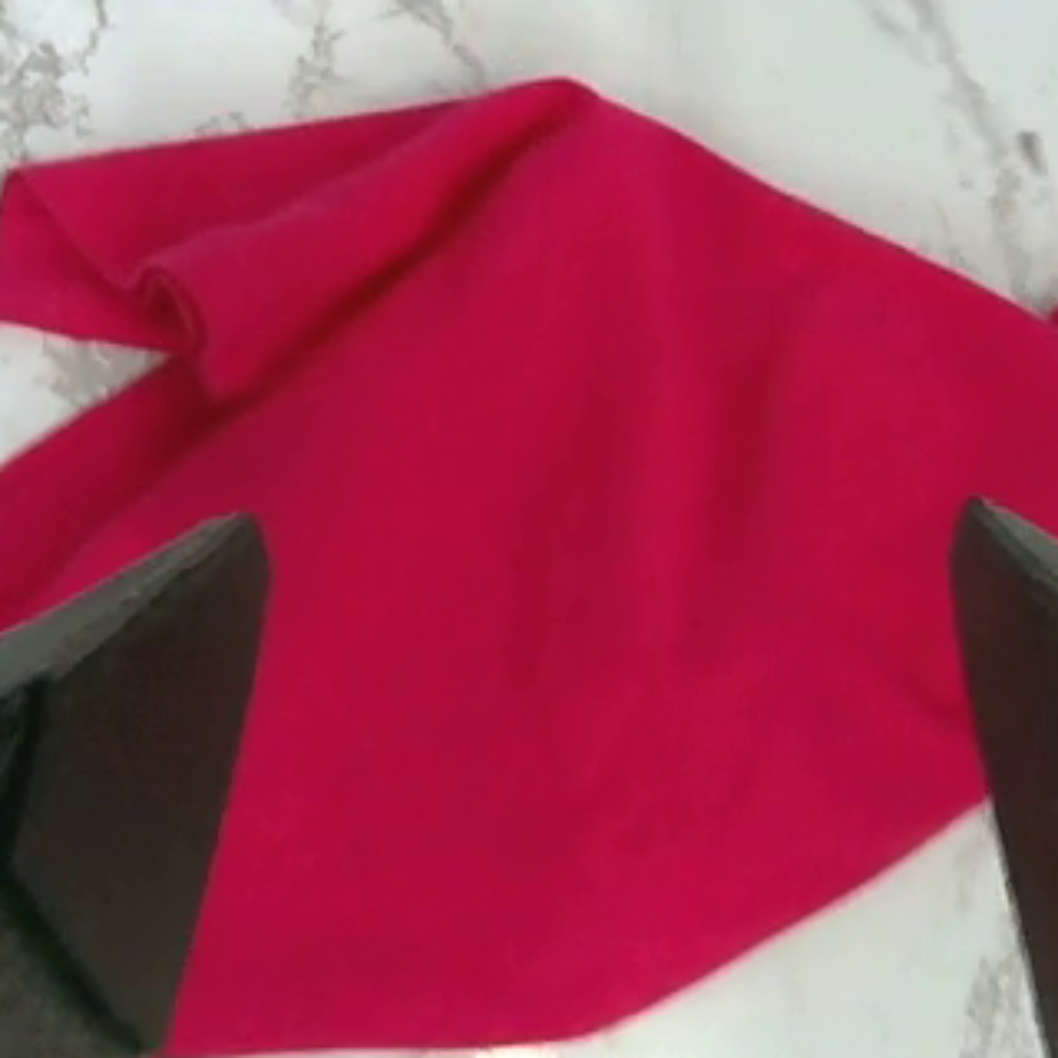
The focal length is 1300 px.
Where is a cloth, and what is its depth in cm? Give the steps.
Position in the image: (603, 444)
Edge pixels: (524, 86), (671, 990)
Size in the image = √((671 − 524)² + (990 − 86)²) = 916 px
Real size ≈ 21.4 cm
Distance = focal length × real size / size in the image = 1300 × 21.4 / 916 = 30.4 cm
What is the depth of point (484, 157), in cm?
29.6
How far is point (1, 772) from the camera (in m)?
0.087
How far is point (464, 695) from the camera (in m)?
0.289
